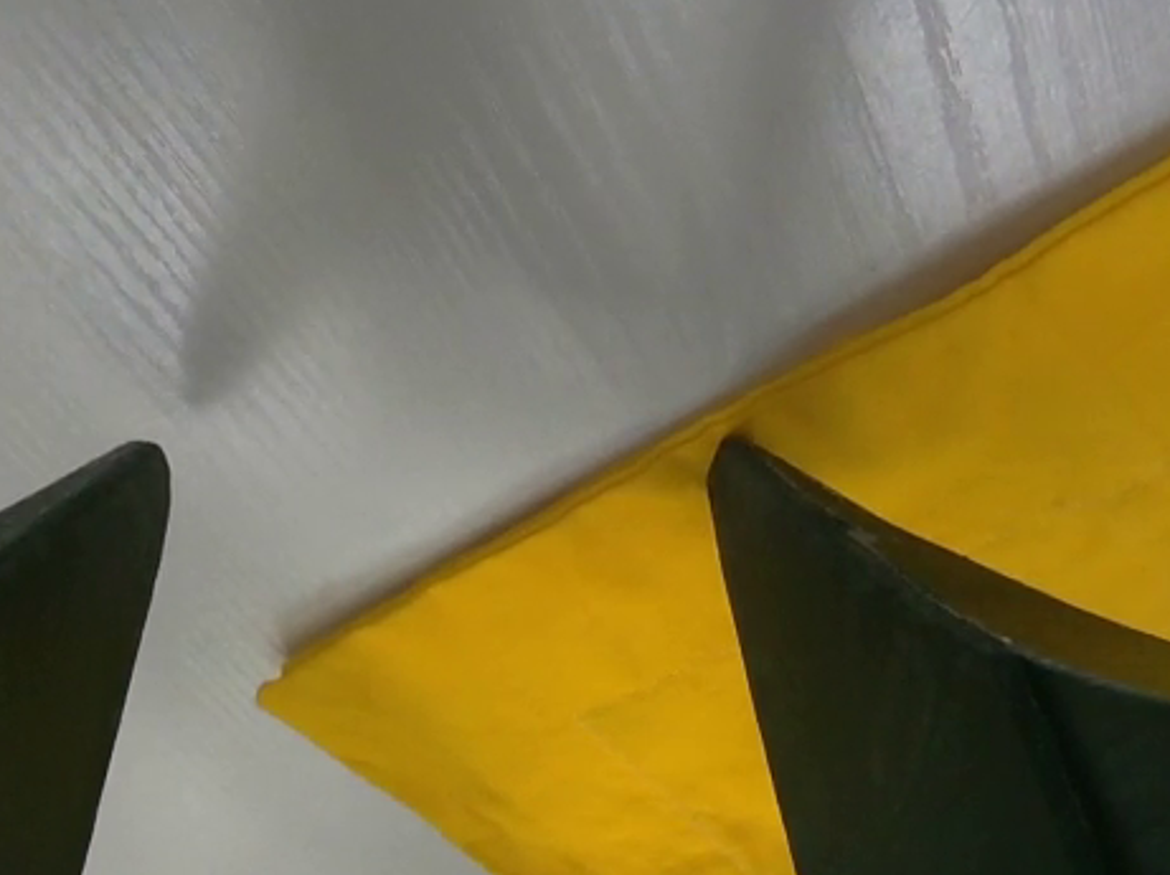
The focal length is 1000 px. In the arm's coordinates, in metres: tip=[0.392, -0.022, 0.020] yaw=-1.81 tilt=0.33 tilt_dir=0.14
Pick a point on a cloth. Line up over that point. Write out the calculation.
Cloth: pixel (1062, 422)
Spot straight below the gripper: (441, 436)
Offset right in the picture ≈ 0.089 m
Offset up in the picture ≈ 0.011 m
Picture right, in the arm's axes = (cos(yaw), sin(yaw)) = (cos(-1.81), sin(-1.81)) = (-0.237, -0.972)
Picture up, in the arm's axes = (-sin(yaw), cos(yaw)) = (0.972, -0.237)
Move = offset right × picture right + offset up × picture up = 0.089 × (-0.237, -0.972) + 0.011 × (0.972, -0.237) = (-0.010, -0.089) m
Target = tip + move = (0.392, -0.022) + (-0.010, -0.089) = (0.382, -0.111) m
Length of the move = √((-0.010)² + (-0.089)²) = 0.090 m
Already lined up (within 0.02 m)? 0.090 ≥ 0.02, so no
